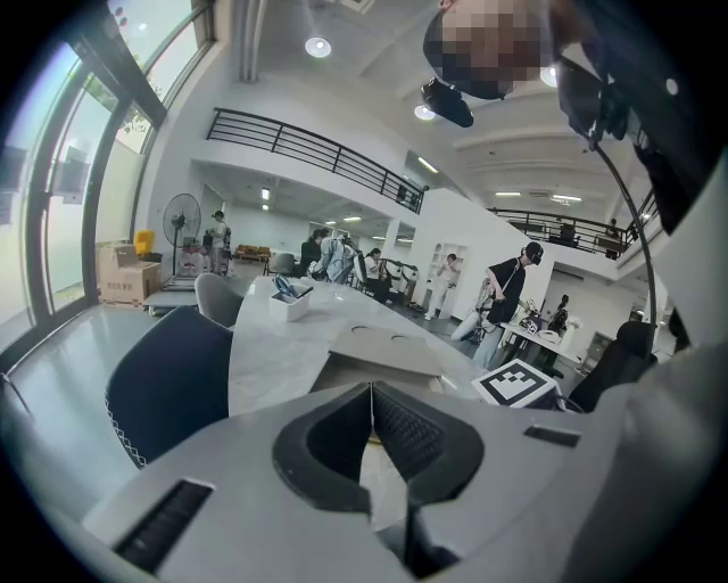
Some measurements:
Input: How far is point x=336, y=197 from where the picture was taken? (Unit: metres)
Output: about 4.6 m
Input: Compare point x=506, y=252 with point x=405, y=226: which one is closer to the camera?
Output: point x=506, y=252
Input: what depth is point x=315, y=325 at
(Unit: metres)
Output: about 0.5 m
